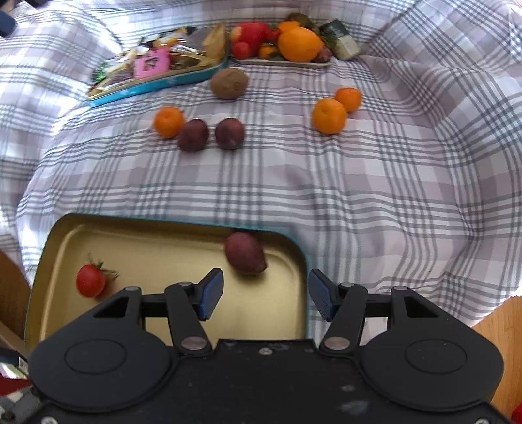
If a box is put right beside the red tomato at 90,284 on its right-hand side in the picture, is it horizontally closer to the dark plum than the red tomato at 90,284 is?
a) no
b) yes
b
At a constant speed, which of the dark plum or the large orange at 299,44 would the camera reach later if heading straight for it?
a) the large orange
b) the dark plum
a
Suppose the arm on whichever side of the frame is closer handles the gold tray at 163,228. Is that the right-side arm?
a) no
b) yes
a
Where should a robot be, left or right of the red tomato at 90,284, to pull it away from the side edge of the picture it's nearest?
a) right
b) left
a
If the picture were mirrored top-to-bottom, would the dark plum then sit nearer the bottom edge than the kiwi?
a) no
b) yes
a
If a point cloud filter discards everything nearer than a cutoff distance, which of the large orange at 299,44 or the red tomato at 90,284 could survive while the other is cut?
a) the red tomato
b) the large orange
b
